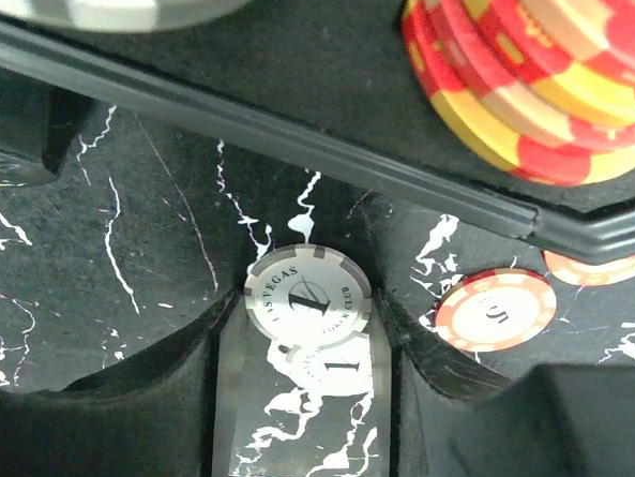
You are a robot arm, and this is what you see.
[INFO] camera-to-spot at pixel <159, 336> distance: 0.17 m
[INFO] distance from camera to the spot at pixel <92, 280>: 0.15 m
[INFO] measured depth of the spot at pixel <57, 436>: 0.04 m
[INFO] depth to the spot at pixel <276, 370>: 0.18 m
[INFO] real distance the spot at pixel <276, 370> to the spot at pixel <92, 280>: 0.07 m
[INFO] the spot at pixel <40, 287>/the spot at pixel <262, 207> farther from lens: the spot at pixel <40, 287>
[INFO] d(the spot at pixel <40, 287>, the spot at pixel <57, 436>): 0.12 m
[INFO] the spot at pixel <267, 358> depth from viewpoint: 0.17 m
